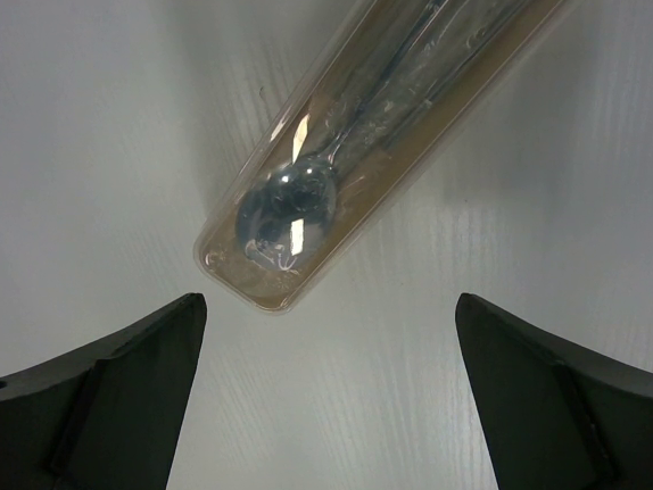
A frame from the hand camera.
- Can you tell if the point at (22, 290) is more than 100 millimeters away from the camera? Answer in JSON.
- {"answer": true}
- Tell me the distance from the viewpoint to the point at (102, 489). Give it in mm. Answer in JSON.
- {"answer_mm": 85}
- Is the point at (555, 438) less than 200 millimeters from the camera? Answer in JSON.
- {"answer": true}
- How far away from the viewer does the point at (186, 432) sit? Give it in mm. Answer in JSON.
- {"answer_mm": 290}
- Is it the point at (528, 335) or the point at (356, 433) that's closer to the camera? Answer in JSON.
- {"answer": "point at (528, 335)"}
